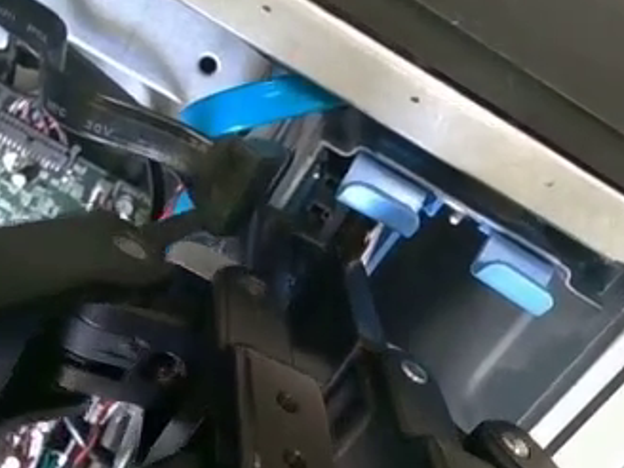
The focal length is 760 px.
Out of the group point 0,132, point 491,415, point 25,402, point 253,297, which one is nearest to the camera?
point 25,402

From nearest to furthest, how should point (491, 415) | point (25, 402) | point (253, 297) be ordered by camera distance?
point (25, 402), point (253, 297), point (491, 415)

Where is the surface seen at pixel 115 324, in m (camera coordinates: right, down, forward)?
(-0.027, 0.012, 0.101)

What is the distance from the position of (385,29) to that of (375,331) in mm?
52

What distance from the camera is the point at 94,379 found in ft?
0.34

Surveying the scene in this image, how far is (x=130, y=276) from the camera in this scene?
0.340 feet

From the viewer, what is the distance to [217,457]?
86mm

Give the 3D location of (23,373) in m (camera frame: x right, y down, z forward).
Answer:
(-0.038, 0.018, 0.096)

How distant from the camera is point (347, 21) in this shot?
0.408ft

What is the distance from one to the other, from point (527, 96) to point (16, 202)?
0.23 metres

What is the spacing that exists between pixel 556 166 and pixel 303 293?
5.3 centimetres

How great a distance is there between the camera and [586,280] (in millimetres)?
155

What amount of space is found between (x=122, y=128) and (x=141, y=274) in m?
0.03

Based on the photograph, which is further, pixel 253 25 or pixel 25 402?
pixel 253 25

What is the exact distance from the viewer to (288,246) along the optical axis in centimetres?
15.1

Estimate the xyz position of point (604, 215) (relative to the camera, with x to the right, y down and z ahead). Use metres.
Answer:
(0.051, -0.003, 0.136)

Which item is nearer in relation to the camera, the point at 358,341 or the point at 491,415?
the point at 358,341

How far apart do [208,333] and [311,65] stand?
0.158ft

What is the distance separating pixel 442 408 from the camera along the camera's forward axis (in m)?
0.12

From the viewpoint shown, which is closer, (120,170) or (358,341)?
(358,341)

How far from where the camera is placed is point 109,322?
100 millimetres

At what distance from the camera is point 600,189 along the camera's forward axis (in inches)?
5.27
